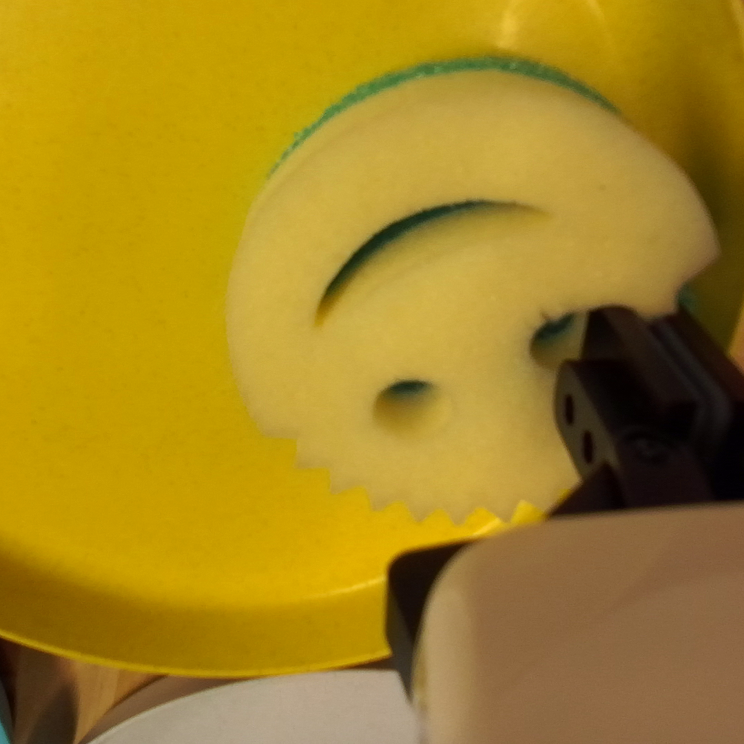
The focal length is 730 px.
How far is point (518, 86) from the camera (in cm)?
13.2
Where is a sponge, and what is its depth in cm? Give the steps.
Pixel: (471, 210)
Edges: (330, 478), (575, 82)
Size in the image = √((575 − 330)² + (478 − 82)²) = 466 px
True size ≈ 9.8 cm
Distance from the camera = focal length × true size / size in the image = 730 × 9.8 / 466 = 15.4 cm
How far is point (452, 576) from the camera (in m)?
0.08
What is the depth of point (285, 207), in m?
0.14
